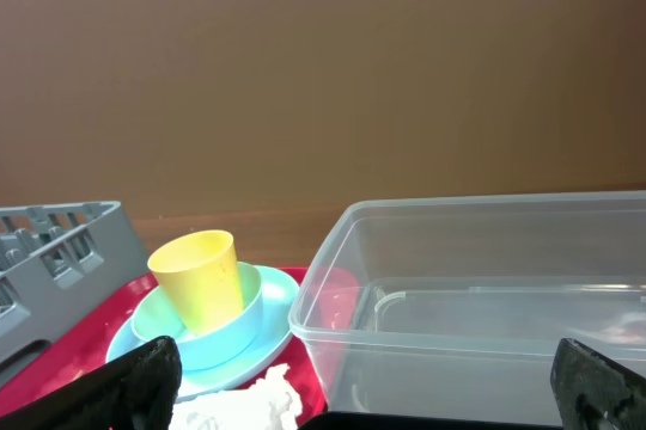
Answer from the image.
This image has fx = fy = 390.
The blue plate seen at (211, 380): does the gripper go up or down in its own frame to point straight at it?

down

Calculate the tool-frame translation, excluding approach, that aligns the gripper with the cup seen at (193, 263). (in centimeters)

16.2 to the left; 12.0 down

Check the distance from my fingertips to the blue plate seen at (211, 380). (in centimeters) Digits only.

28.0

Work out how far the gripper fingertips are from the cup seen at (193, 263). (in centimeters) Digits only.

31.0

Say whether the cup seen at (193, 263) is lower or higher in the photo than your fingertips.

higher

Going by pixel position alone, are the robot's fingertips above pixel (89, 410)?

yes

